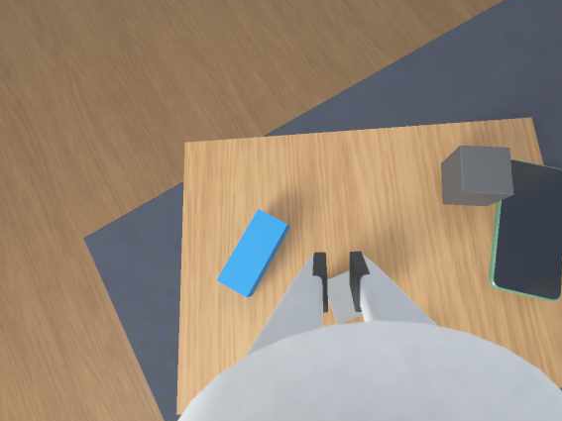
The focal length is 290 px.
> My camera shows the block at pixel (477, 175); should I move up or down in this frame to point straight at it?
up
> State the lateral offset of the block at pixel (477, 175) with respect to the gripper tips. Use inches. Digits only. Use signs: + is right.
5.7
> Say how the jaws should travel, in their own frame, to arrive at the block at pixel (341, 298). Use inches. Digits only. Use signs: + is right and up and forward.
0.4, -2.9, 3.8
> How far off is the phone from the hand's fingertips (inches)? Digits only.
10.6
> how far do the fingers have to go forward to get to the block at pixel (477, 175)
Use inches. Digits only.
5.5
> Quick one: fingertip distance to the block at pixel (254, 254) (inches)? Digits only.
6.2
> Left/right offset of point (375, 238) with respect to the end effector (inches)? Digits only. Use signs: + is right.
2.1
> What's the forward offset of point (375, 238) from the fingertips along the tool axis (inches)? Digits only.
6.3
